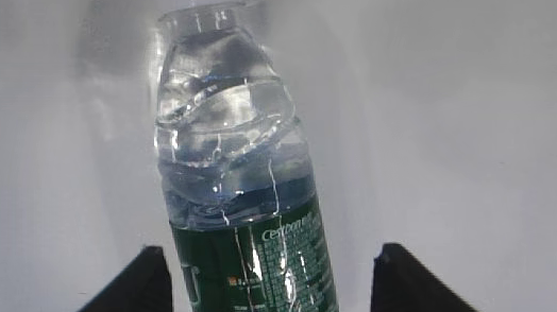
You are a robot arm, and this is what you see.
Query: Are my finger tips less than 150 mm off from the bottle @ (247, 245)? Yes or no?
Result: Yes.
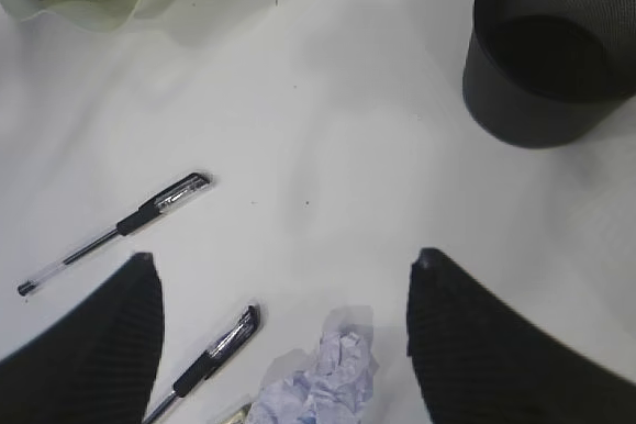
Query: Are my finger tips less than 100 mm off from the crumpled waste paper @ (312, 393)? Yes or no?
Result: No.
